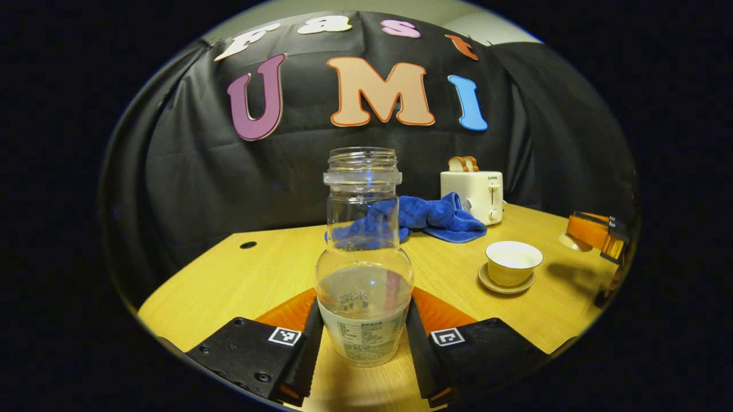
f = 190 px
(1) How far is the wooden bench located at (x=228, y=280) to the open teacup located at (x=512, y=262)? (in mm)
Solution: 461
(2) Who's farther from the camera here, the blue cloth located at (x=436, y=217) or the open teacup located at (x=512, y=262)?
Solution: blue cloth
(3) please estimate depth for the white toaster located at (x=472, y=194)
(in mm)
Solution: 399
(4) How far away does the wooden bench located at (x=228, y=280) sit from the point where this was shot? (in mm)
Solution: 253
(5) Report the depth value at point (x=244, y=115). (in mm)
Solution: 403
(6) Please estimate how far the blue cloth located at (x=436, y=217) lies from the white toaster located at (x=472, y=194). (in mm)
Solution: 124
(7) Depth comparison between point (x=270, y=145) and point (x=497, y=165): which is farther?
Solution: point (x=497, y=165)
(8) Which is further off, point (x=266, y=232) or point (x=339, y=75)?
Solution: point (x=266, y=232)
